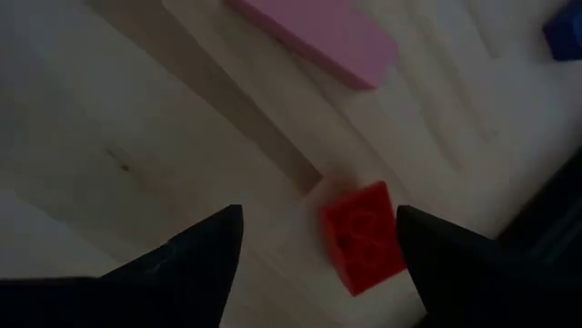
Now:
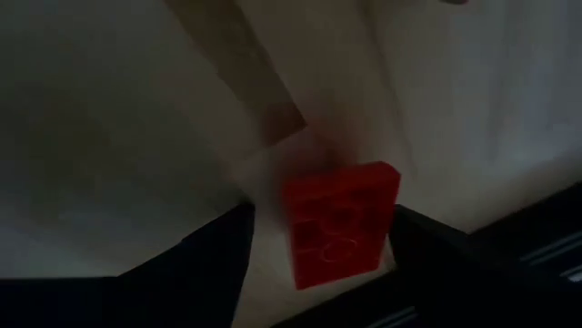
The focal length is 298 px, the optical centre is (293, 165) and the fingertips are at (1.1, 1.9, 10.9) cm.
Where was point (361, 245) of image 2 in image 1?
[382, 247]
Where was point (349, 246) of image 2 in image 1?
[375, 248]
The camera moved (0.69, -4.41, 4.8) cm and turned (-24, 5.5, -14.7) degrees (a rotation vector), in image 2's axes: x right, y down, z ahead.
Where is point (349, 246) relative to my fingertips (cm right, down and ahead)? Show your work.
Same point in image 1: (375, 248)
Lens distortion: small
Without the rotation = (375, 248) rotated by (24, -5.5, 14.7) degrees = (336, 135)
Shift in y = 135 - 246 = -111 px
Pixels from centre = 135 - 165 = -30 px
Depth = (focal length × move down - pixels from centre × move ahead) / shift = (298 × (-4.41) - (-30) × 4.8) / (-111) = (-1314.18 - (-144)) / (-111) = -1170.18 / (-111) = 10.5 cm
Right of the camera = (x - centre x) × depth / focal length = (349 - 293) × 10.5 / 298 = 2.0 cm
Down from the camera = (y - centre y) × depth / focal length = (246 - 165) × 10.5 / 298 = 2.9 cm
Offset = (right, down, depth) - fingertips = (2.0, 2.9, 10.5) - (1.1, 1.9, 10.9) = (0.9, 1.0, -0.4) cm
Between the fingers? yes
